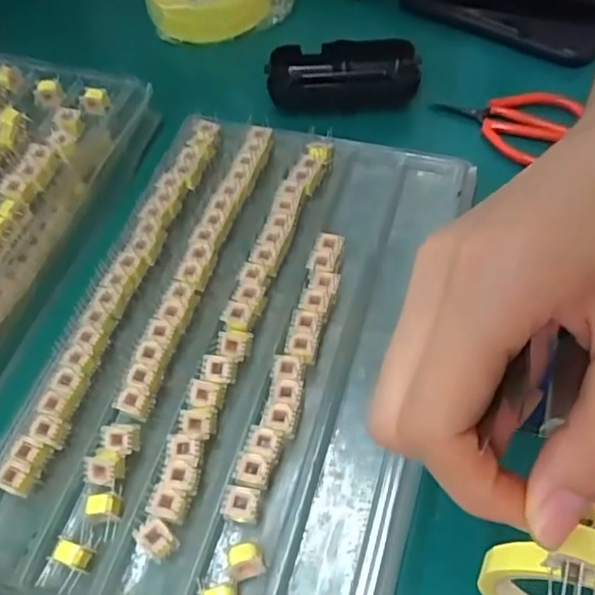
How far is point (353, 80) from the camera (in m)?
0.423
